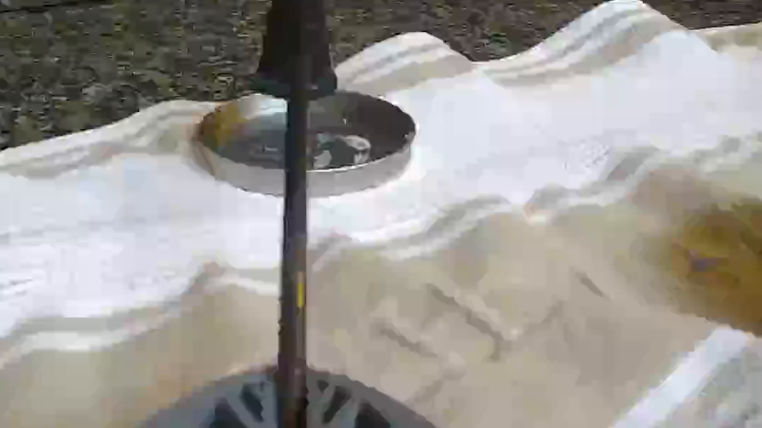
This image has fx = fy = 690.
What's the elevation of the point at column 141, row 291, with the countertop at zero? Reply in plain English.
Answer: Its height is 0.0 centimetres.
